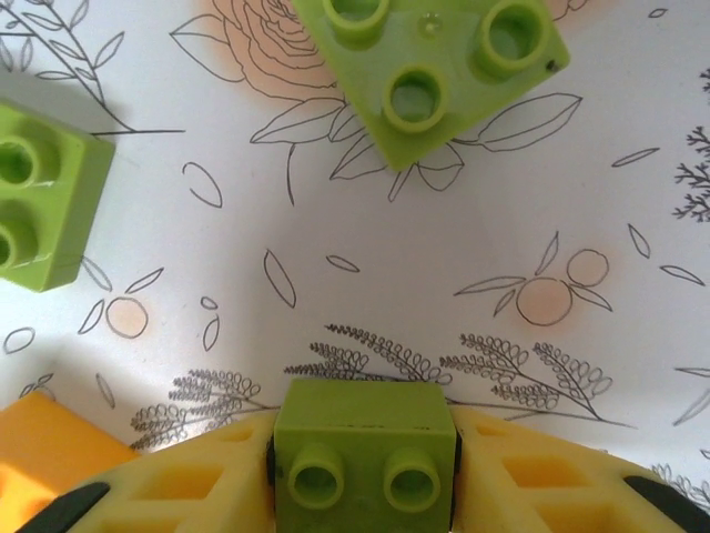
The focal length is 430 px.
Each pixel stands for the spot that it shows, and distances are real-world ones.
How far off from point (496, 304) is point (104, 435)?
9.3 cm

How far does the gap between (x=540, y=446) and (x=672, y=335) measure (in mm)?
44

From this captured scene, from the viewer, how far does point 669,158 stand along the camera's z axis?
3.34 inches

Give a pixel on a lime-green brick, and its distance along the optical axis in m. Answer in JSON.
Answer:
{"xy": [363, 443], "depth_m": 0.075}

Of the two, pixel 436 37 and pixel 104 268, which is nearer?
pixel 436 37

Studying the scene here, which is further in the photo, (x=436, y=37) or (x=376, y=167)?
(x=376, y=167)

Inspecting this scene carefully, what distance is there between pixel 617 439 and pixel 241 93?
110 millimetres

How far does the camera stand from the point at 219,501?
59 millimetres

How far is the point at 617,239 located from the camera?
0.088 meters

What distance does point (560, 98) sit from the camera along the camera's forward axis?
0.274 ft

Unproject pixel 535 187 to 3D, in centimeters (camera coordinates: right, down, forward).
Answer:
(3.6, -1.6, 8.7)

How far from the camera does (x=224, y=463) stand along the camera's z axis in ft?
0.228

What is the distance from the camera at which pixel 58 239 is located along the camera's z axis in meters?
0.082

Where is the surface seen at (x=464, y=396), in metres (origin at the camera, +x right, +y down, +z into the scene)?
(0.023, 0.029, 0.095)

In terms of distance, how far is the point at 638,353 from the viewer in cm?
9.2

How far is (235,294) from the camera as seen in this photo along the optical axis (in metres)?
0.092

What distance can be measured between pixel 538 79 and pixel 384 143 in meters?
0.025
